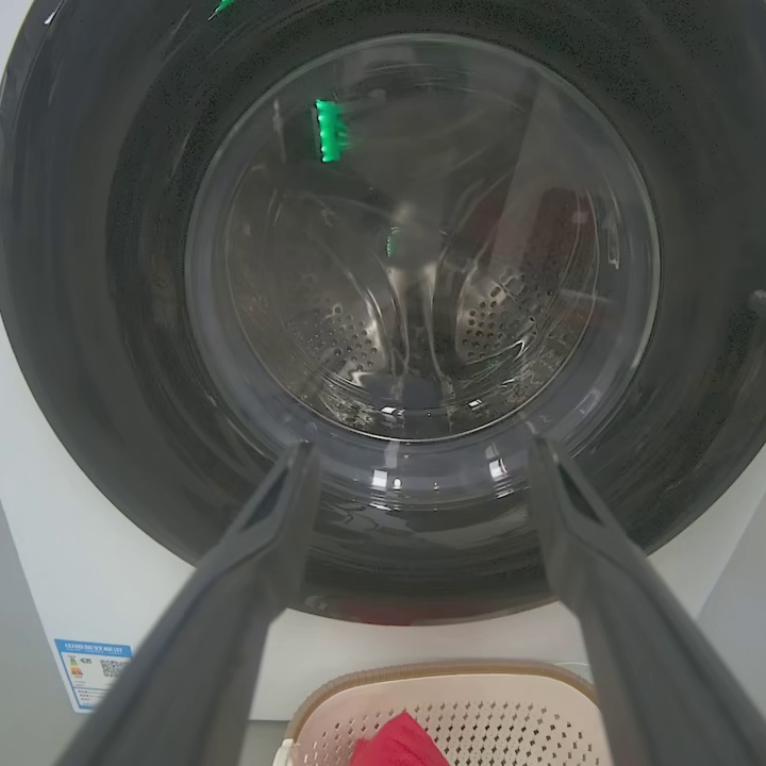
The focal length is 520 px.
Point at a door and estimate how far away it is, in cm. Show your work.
Pixel: (82, 319)
Edges: (1, 312), (752, 312)
Apparent size = 752 - 1 = 751 px
Actual size ≈ 44.2 cm
Depth = focal length · actual size / apparent size = 520 · 44.2 / 751 = 30.6 cm
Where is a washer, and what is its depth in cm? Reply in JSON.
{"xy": [56, 526], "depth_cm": 40.0}
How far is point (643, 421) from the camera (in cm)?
36.0
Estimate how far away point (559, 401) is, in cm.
40.2
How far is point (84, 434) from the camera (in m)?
0.328
